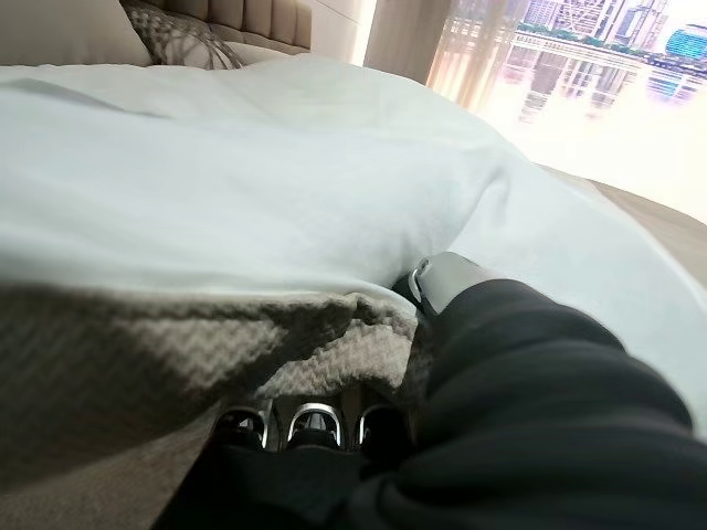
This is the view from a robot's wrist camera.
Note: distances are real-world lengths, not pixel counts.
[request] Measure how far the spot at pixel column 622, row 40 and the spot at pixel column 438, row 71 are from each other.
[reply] 1.09 m.
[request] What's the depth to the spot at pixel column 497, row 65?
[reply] 2.34 m.
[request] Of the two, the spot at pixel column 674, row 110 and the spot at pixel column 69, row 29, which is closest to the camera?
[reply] The spot at pixel column 69, row 29.
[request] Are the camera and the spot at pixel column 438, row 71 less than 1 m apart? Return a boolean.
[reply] False
